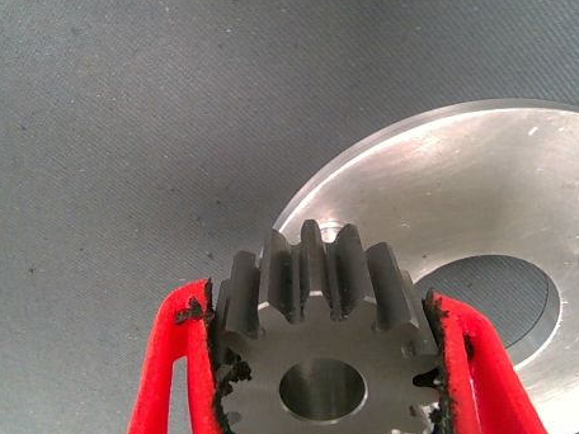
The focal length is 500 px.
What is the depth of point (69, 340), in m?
0.172
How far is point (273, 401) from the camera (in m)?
0.085
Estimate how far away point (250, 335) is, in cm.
8.0
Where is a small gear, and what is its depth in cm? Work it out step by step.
Location: (325, 322)
Opposite edges: (215, 341), (435, 348)
Size in the image = sqrt((435 - 215)^2 + (348 - 341)^2) = 220 px
Actual size: about 3.6 cm
Distance from the camera = focal length * actual size / size in the image = 500 * 3.6 / 220 = 8.2 cm
